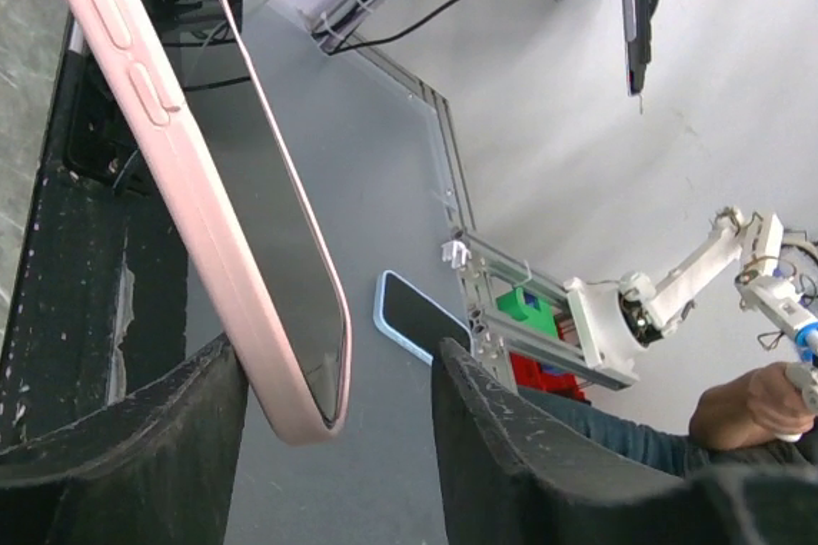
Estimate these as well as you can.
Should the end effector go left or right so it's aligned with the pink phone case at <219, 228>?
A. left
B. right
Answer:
A
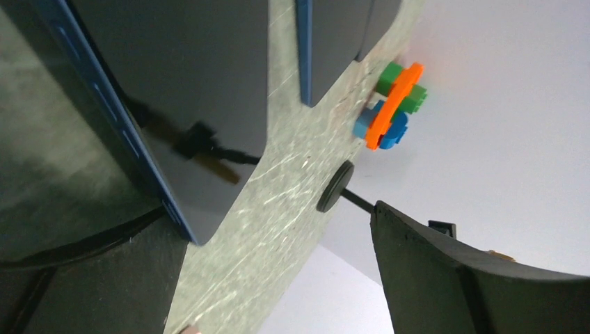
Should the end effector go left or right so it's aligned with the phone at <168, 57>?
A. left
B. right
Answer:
A
